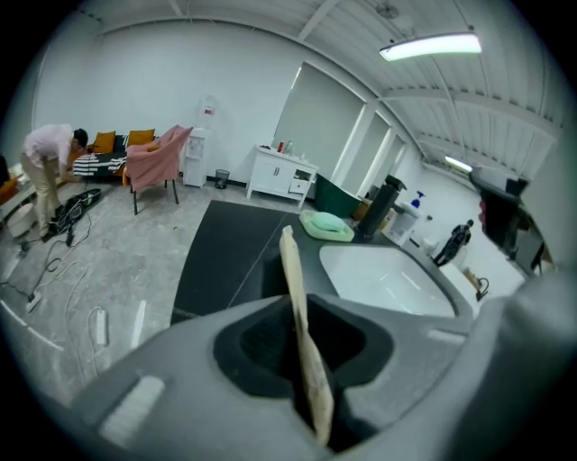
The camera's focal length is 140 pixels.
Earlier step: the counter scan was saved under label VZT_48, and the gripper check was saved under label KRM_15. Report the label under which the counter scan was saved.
VZT_48
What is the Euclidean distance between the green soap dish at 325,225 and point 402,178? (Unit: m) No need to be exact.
roughly 4.5 m
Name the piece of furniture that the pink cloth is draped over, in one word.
Chair
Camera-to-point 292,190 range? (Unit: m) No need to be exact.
roughly 2.1 m
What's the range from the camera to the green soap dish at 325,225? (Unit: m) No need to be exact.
roughly 0.3 m
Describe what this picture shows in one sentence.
A gripper is beside a dark countertop with a white sink and a green soap dish, in a white-walled room with seating and a person in the background.
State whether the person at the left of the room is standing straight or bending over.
The person is bending over.
